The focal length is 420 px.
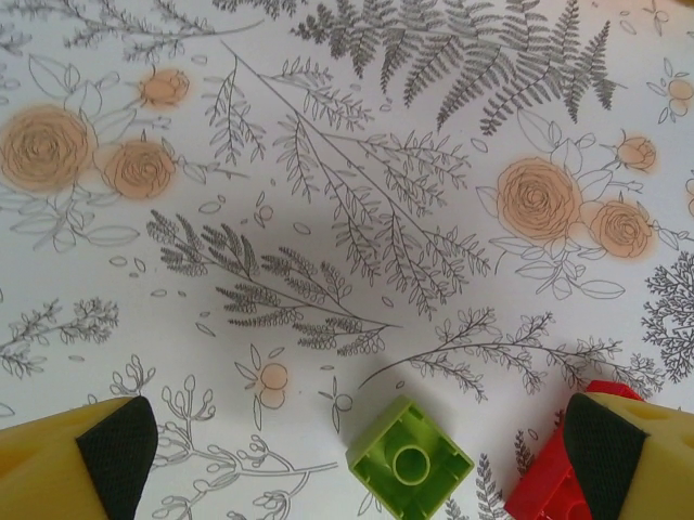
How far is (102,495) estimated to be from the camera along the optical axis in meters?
0.077

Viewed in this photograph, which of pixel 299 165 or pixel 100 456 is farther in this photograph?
pixel 299 165

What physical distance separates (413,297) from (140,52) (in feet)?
0.539

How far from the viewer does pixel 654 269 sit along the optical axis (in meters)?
0.189

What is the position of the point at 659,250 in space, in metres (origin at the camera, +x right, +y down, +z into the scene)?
(0.142, -0.005, 0.191)

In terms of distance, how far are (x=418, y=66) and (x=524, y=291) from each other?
115mm

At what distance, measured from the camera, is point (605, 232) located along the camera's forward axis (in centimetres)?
19.1

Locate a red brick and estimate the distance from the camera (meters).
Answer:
(542, 490), 0.157 meters

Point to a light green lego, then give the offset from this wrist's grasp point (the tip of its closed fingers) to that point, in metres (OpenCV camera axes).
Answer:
(410, 463), offset (0.020, 0.038, 0.057)

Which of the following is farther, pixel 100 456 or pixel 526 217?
pixel 526 217

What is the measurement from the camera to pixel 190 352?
6.58 inches

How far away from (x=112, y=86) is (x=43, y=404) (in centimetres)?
13.5

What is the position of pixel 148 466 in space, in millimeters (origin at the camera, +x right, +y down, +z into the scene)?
(-45, 46, 93)

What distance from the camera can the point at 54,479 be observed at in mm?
65

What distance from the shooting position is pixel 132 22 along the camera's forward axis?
0.192 m

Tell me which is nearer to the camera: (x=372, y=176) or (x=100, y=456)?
(x=100, y=456)

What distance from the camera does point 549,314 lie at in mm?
182

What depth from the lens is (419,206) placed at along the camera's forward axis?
18.6cm

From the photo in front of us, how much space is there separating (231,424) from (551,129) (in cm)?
19.2
